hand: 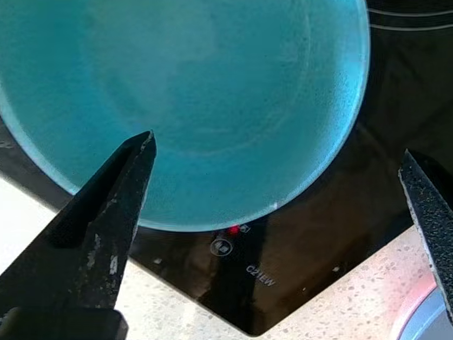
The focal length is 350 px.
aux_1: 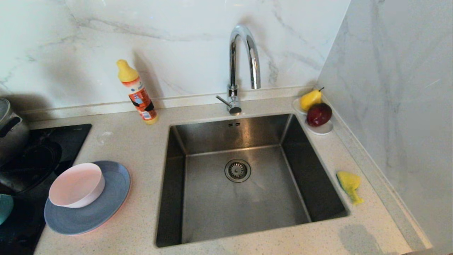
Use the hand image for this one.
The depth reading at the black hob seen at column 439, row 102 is 0.17 metres.
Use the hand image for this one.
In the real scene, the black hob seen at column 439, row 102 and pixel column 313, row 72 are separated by 0.07 metres, point to point.
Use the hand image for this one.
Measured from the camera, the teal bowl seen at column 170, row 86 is 0.15 metres away.
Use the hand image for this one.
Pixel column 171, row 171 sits 0.16 metres from the camera.
